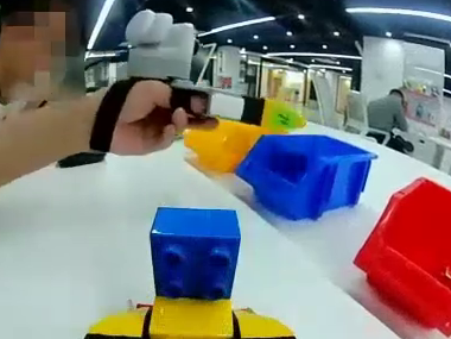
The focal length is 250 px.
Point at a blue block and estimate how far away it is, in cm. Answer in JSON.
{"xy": [192, 242], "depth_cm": 8.5}
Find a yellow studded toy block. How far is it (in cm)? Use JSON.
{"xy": [190, 328], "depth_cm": 8.4}
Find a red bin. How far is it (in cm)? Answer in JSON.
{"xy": [399, 257], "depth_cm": 14.0}
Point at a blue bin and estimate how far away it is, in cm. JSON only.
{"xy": [300, 188], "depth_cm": 25.5}
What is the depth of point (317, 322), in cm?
14.8
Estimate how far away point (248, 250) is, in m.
0.230
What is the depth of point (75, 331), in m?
0.139
